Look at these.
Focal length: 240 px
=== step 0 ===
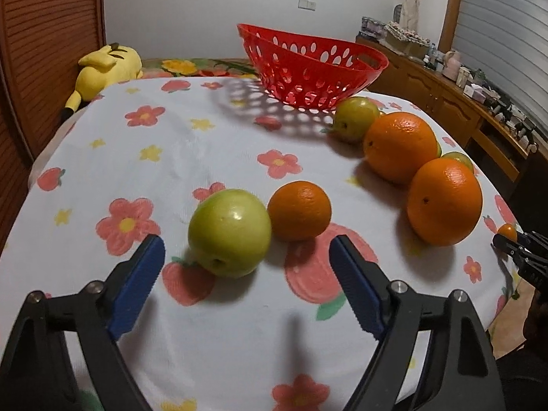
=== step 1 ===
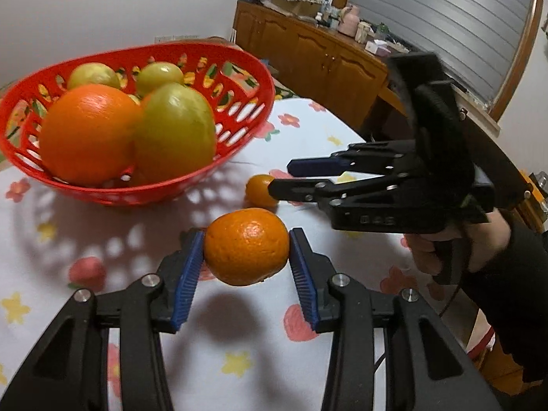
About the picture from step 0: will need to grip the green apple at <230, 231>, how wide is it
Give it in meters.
Measured across, the green apple at <230, 231> comes to 0.047 metres.

